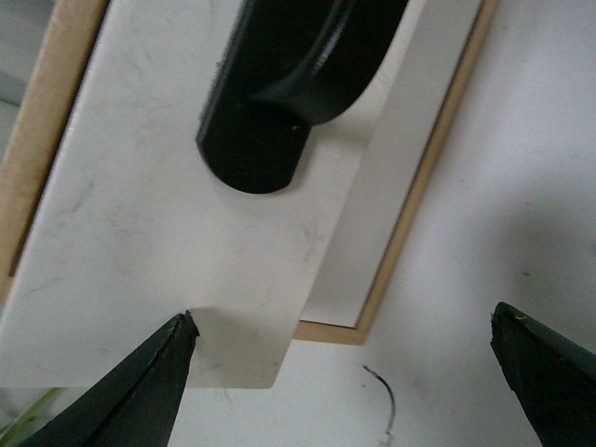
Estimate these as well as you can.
Q1. Measure how far the spot at pixel <230, 99> and the spot at pixel <82, 230> are from each other. Use meters. Leave out the unit.
A1. 0.05

Q2. Of the two, the spot at pixel <230, 99> and the spot at pixel <498, 271>, which is closest to the camera?
A2. spot at pixel <230, 99>

Q3. The spot at pixel <554, 380> and the spot at pixel <333, 211>: which of them is farther from the lens?
A3. spot at pixel <333, 211>

Q4. What's the camera depth reading for the spot at pixel <244, 106>? Use meters. Leave out the unit.
A4. 0.08

Q5. For this image, determine the depth of the spot at pixel <82, 230>. Use meters. Leave out the unit.
A5. 0.09

Q6. What's the distance to the spot at pixel <97, 366> from the camera position? Use meters. Leave out the unit.
A6. 0.10

Q7. If I drew a straight line from the spot at pixel <498, 271> to the spot at pixel <97, 366>, how long would it be? Use meters. Leave out the unit.
A7. 0.19

